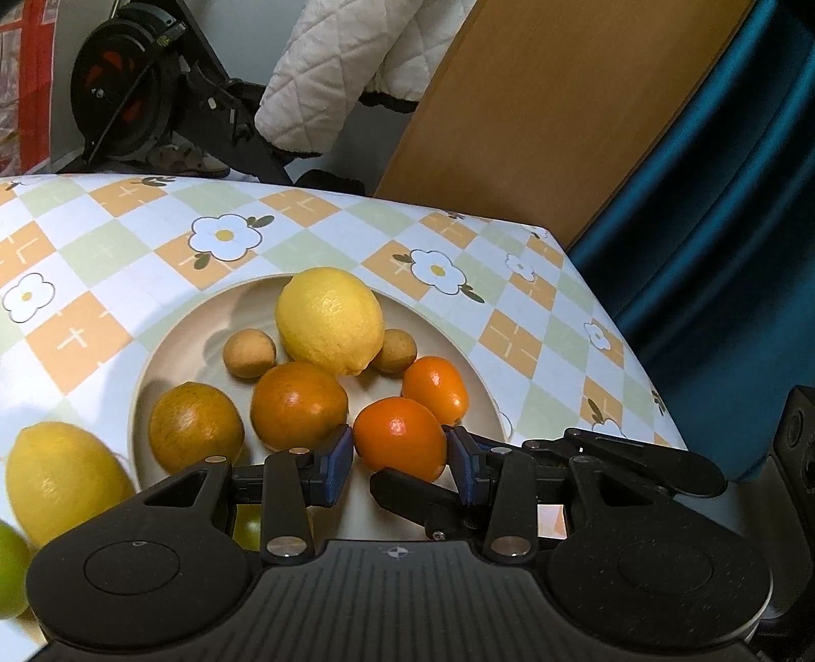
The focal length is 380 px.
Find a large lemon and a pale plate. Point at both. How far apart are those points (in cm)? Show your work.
Large lemon: at (329, 315), depth: about 17.9 cm
Pale plate: at (188, 355), depth: about 17.5 cm
Gap across the image: about 7.8 cm
Depth gap = 17.9 - 17.5 = 0.4 cm
Distance = sqrt(gap across the image^2 + depth gap^2) = sqrt(7.8^2 + 0.4^2) = 7.8 cm
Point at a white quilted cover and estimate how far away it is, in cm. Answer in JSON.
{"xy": [346, 47], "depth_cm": 46.0}
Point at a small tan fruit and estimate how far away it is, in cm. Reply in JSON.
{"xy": [250, 352], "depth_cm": 17.9}
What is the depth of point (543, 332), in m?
0.341
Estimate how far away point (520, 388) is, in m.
0.280
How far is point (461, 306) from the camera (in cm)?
31.2
